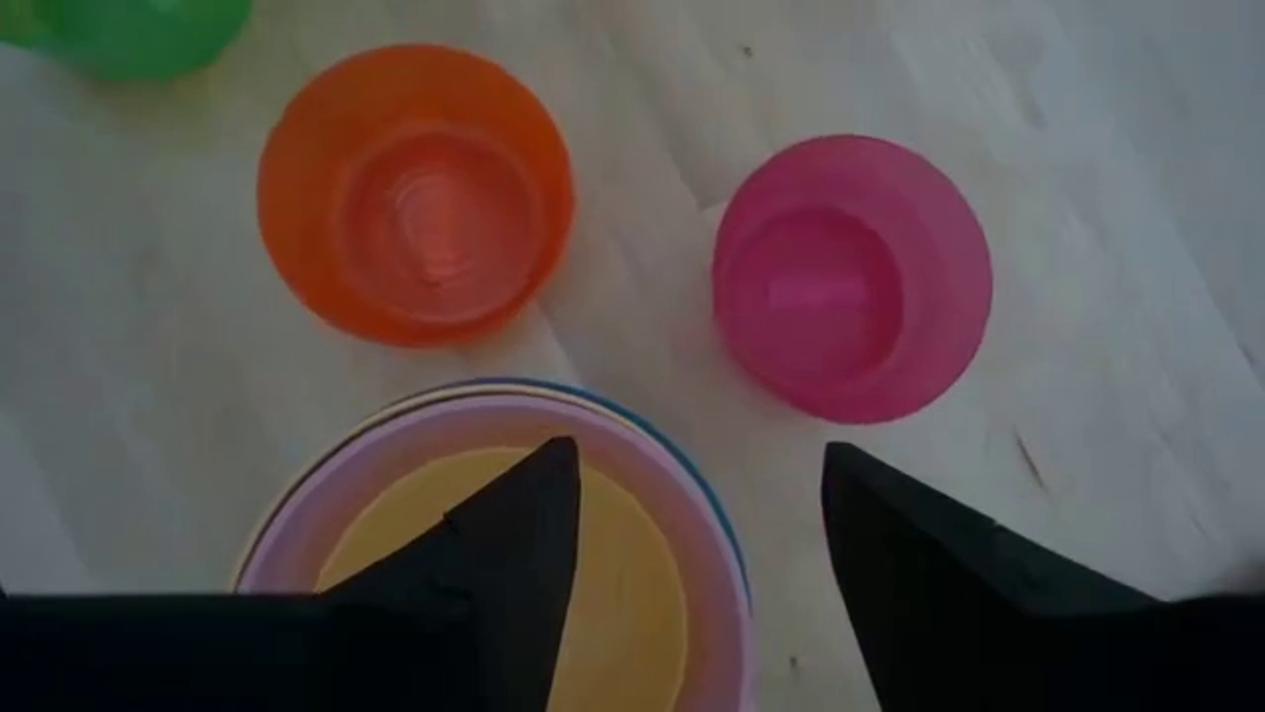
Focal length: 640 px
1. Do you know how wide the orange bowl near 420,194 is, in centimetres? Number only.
11.7
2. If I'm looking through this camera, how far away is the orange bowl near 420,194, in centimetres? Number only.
28.5
